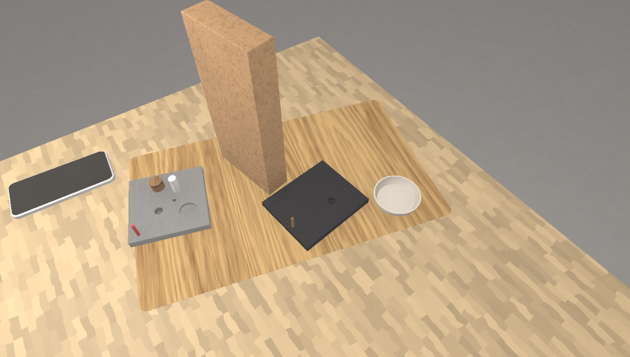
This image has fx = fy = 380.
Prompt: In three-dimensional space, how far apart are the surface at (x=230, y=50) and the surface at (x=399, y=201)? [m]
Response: 0.313 m.

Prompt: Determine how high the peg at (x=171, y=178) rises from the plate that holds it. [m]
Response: 0.027 m.

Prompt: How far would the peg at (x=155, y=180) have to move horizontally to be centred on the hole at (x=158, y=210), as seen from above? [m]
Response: 0.042 m.

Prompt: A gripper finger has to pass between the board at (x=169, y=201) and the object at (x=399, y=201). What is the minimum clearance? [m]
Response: 0.233 m.

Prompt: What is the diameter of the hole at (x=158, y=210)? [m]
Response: 0.012 m.

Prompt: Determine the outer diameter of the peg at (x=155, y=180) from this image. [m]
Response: 0.018 m.

